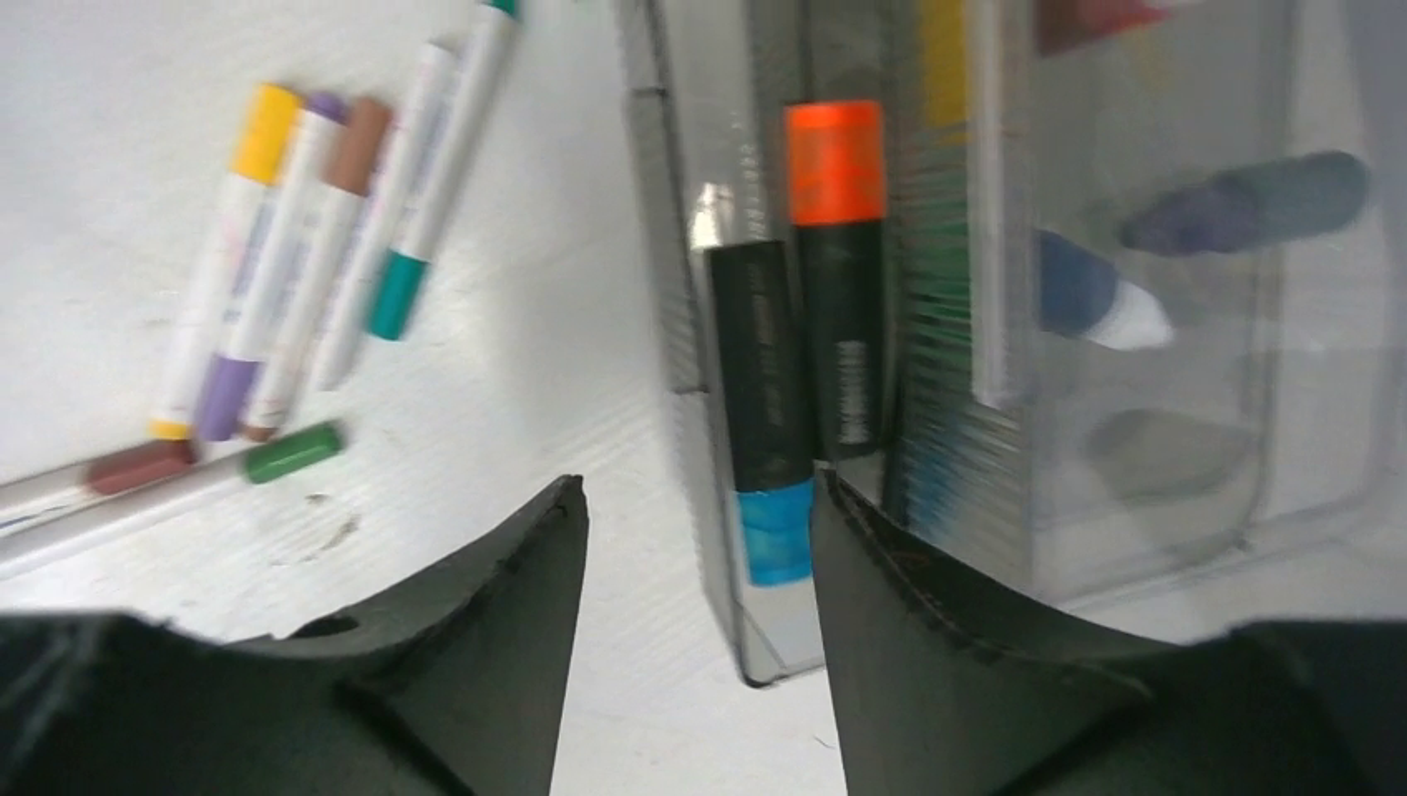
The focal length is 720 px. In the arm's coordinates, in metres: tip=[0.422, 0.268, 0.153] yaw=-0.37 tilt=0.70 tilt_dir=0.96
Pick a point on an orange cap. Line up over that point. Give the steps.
Orange cap: at (833, 128)
Spot straight below the gripper: (636, 383)
Gap right in the picture ~ 0.050 m
Gap up in the picture ~ 0.082 m
Picture right, in the arm's axes = (cos(yaw), sin(yaw)) = (cos(-0.37), sin(-0.37)) = (0.932, -0.362)
Picture up, in the arm's axes = (-sin(yaw), cos(yaw)) = (0.362, 0.932)
Move = gap right * picture right + gap up * picture up = 0.050 * (0.932, -0.362) + 0.082 * (0.362, 0.932) = (0.076, 0.058) m
New position = tip + move = (0.422, 0.268) + (0.076, 0.058) = (0.498, 0.326) m
Distance to move = sqrt(0.076**2 + 0.058**2) = 0.096 m
Lined up already (within 0.02 m)? 0.096 >= 0.02, so no
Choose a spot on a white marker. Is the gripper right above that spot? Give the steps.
White marker: at (276, 100)
Spot straight below the gripper: (636, 383)
Gap right in the picture ~ -0.113 m
Gap up in the picture ~ 0.098 m
Picture right, in the arm's axes = (cos(yaw), sin(yaw)) = (cos(-0.37), sin(-0.37)) = (0.932, -0.362)
Picture up, in the arm's axes = (-sin(yaw), cos(yaw)) = (0.362, 0.932)
Move = gap right * picture right + gap up * picture up = -0.113 * (0.932, -0.362) + 0.098 * (0.362, 0.932) = (-0.070, 0.132) m
New position = tip + move = (0.422, 0.268) + (-0.070, 0.132) = (0.352, 0.400) m
Distance to move = sqrt((-0.070)**2 + 0.132**2) = 0.149 m
Lined up (within 0.02 m)? 0.149 >= 0.02, so no
